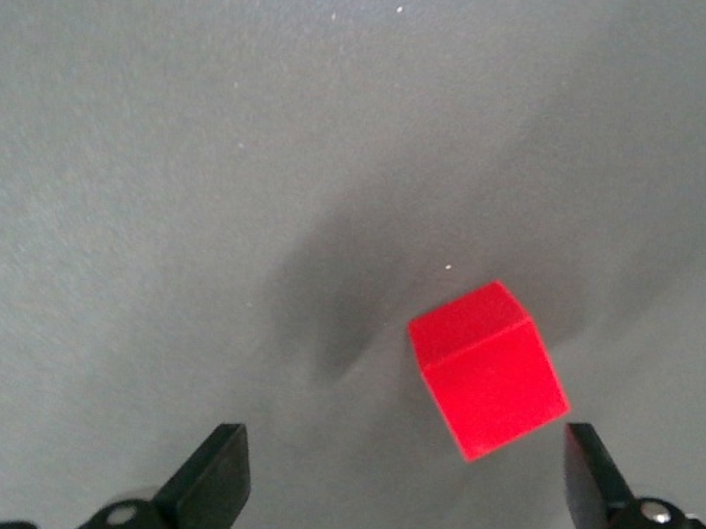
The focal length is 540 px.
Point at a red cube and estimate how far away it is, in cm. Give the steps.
Location: (488, 372)
Opposite edges: (454, 301), (522, 436)
Apparent size = sqrt((522 - 454)**2 + (436 - 301)**2) = 151 px
Real size ~ 4.7 cm
Distance = focal length * real size / apparent size = 540 * 4.7 / 151 = 16.8 cm
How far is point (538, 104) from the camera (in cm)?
17.4
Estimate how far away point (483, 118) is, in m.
0.172
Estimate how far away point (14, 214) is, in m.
0.153
